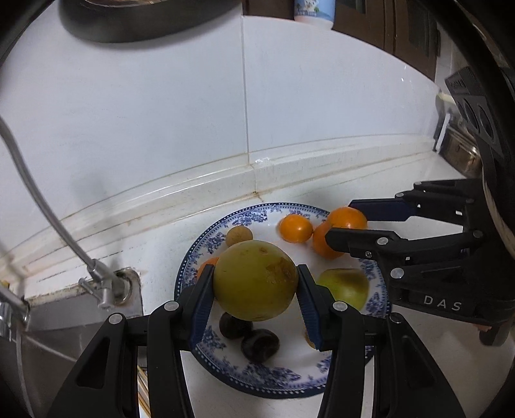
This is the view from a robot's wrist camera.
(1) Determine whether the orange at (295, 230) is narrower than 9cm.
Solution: yes
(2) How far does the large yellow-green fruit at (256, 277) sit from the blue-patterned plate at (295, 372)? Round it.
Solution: Straight line: 11cm.
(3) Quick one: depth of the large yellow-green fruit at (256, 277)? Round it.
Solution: That's 9cm.
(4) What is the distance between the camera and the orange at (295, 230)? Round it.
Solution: Around 21cm.
